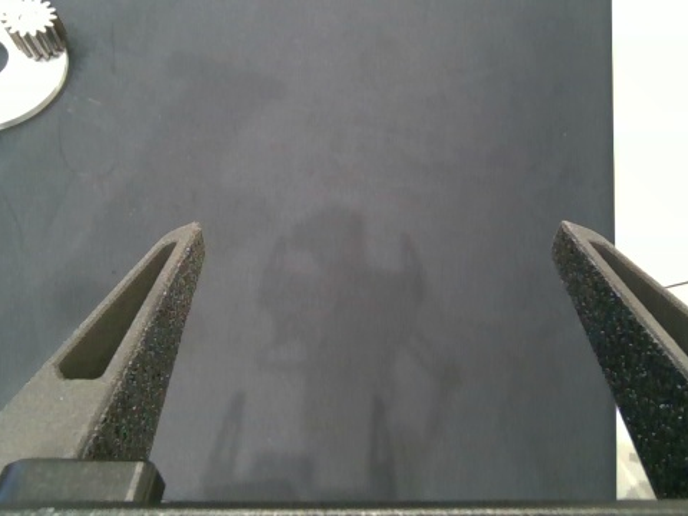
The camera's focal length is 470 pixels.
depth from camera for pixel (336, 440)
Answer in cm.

About 33.2 cm.

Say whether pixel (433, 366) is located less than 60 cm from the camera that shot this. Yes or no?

Yes.

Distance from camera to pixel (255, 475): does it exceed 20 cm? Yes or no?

Yes.

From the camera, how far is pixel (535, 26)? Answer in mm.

About 509 mm.

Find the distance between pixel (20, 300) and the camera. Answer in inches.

About 13.1 in.

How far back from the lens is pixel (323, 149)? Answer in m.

About 0.414 m.

